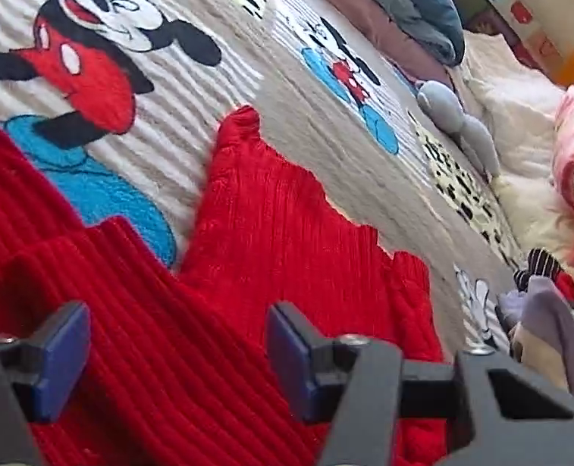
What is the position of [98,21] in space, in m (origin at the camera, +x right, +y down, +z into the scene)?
(-0.130, -0.149, 0.362)

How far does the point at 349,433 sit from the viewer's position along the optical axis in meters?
0.072

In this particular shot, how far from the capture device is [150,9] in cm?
43.5

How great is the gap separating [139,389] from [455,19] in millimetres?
1368

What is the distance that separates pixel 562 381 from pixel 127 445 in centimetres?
54.3

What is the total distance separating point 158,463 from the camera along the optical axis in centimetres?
18.2

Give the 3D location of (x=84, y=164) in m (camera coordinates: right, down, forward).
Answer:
(-0.100, -0.034, 0.265)

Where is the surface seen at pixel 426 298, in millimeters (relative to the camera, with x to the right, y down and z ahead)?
(117, 54, 458)

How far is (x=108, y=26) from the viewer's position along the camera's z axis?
369 millimetres

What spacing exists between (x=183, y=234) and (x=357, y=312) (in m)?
0.141

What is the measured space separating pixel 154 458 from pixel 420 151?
744mm

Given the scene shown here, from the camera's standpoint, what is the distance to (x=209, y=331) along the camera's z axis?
22.2 centimetres

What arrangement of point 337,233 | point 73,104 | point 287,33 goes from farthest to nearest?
point 287,33 > point 337,233 > point 73,104

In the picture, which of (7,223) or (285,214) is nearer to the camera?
(7,223)

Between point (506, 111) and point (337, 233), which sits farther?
point (506, 111)

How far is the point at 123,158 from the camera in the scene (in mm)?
293

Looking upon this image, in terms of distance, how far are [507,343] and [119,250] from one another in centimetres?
54.1

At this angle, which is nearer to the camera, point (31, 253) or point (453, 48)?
point (31, 253)

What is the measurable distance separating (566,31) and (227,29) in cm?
168.0

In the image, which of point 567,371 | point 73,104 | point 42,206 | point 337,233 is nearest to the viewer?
point 42,206

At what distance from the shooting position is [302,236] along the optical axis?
0.369 m

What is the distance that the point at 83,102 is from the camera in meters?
0.292

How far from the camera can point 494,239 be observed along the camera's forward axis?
89.1 centimetres
